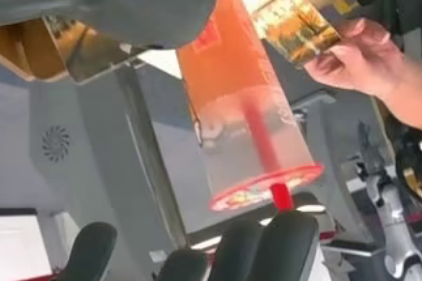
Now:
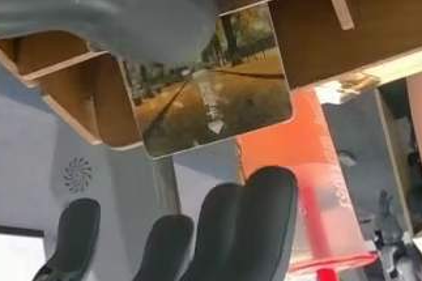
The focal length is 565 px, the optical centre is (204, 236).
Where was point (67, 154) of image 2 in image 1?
[42, 125]
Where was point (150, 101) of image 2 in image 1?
[68, 31]
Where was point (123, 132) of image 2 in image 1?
[51, 64]
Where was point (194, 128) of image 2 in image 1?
[108, 50]
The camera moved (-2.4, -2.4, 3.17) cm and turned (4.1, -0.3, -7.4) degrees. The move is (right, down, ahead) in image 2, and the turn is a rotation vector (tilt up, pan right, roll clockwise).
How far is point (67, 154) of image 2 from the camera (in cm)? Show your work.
Match in image 1: (42, 125)
Lens distortion: small
With the camera's turn undone = (42, 125) rotated by (-4.1, 0.3, 7.4) degrees = (60, 147)
Parallax in x = 60 - 67 = -7 px, too small to triangulate
Depth by eye ≈ 141.1 cm
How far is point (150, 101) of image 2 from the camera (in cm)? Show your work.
Match in image 1: (68, 31)
Lens distortion: small
With the camera's turn undone = (68, 31) rotated by (-4.1, 0.3, 7.4) degrees = (99, 61)
Parallax in x = 99 - 150 = -51 px
Pixels from centre = 99 - 204 = -105 px
Depth = (focal length × move right - pixels from centre × move ahead) / parallax = (565 × (-2.4) - (-105) × 3.17) / (-51) = (-1356 - (-332.85)) / (-51) = -1023.15 / (-51) = 20.1 cm
